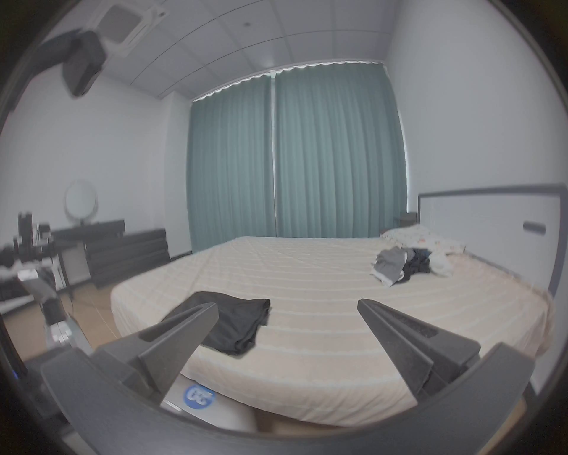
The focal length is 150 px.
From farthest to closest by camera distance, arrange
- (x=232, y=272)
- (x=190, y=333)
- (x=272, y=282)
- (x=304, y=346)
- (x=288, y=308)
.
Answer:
(x=232, y=272), (x=272, y=282), (x=288, y=308), (x=304, y=346), (x=190, y=333)

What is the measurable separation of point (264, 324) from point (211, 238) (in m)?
2.298

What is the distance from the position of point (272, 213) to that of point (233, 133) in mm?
1364

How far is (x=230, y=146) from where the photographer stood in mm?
2075

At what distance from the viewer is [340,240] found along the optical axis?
1419mm

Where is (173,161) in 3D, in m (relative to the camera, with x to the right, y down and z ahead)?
(-1.802, -1.081, 2.067)

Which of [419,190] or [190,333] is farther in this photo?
[419,190]

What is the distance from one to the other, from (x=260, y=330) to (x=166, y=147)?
280.7cm

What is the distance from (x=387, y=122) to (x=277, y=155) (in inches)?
59.41

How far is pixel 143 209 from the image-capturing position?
6.197 feet

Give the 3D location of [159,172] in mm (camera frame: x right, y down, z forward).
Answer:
(-1935, -857, 1910)

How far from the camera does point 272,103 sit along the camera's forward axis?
1.813 meters

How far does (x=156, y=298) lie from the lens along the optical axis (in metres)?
0.482

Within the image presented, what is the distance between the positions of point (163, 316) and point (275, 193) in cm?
180.5

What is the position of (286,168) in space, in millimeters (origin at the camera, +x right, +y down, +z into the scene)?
(33, -763, 1920)

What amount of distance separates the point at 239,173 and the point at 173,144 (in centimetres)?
132.1

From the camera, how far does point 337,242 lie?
1.379 m

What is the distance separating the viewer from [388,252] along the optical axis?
0.666 m

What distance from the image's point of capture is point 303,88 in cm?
168.2

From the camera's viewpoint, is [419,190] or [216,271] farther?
[419,190]

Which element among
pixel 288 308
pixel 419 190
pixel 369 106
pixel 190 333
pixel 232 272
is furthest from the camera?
pixel 369 106

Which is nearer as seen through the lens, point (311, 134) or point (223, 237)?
point (311, 134)

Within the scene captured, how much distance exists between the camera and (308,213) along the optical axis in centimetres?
193.6
